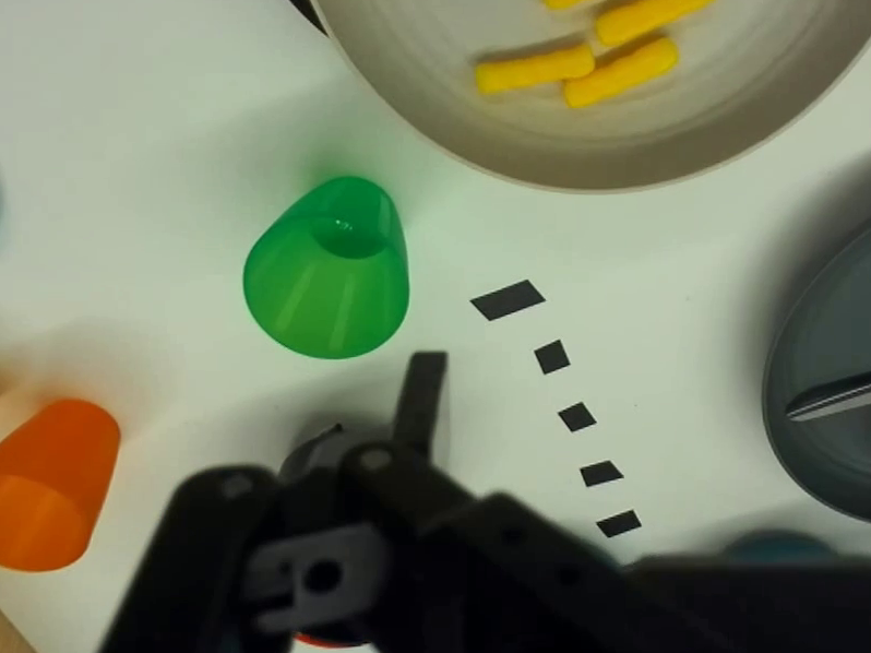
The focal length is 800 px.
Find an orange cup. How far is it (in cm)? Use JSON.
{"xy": [33, 487], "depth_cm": 43.4}
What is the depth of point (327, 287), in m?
0.385
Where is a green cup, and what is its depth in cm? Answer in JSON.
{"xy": [327, 285], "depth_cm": 38.5}
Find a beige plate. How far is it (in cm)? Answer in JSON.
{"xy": [457, 12], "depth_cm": 35.9}
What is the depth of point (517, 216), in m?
0.442
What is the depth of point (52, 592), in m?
0.589
